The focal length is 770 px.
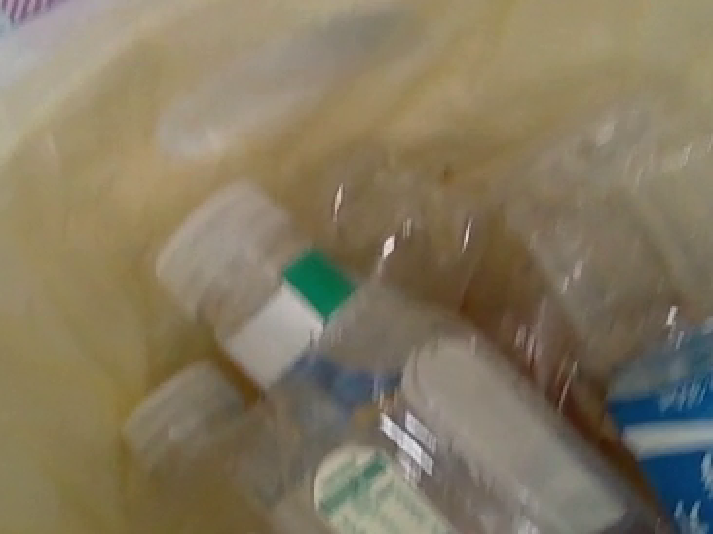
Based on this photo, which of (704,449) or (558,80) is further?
(558,80)

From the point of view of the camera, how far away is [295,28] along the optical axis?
20.7 centimetres

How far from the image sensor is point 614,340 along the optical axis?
23.4cm

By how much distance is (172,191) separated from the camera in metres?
0.233

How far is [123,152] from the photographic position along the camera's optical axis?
0.210 metres

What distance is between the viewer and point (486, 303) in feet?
0.822

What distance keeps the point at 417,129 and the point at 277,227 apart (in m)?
0.071

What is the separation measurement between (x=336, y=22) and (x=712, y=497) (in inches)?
6.12

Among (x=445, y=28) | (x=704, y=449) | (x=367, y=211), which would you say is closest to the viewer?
(x=704, y=449)

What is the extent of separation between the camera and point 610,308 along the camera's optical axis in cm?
23.4

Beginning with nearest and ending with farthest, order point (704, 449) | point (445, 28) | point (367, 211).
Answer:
point (704, 449) → point (445, 28) → point (367, 211)

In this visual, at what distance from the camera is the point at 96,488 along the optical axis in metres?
0.246

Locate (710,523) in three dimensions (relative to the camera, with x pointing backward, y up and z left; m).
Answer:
(-0.192, -0.063, -0.087)

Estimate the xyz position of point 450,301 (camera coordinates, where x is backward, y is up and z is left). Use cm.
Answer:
(-25.0, -1.1, -3.0)

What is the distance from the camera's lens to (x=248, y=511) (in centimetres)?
23.0

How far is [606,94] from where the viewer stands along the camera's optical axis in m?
0.223

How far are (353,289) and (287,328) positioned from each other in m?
0.022

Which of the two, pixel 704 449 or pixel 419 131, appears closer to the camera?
pixel 704 449

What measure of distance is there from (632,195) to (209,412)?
0.148m

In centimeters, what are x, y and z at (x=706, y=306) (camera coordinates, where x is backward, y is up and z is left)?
(-22.9, -1.2, -10.3)

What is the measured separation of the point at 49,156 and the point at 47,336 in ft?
0.173

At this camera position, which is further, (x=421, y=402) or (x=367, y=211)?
(x=367, y=211)

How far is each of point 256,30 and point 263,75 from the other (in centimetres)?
1.6
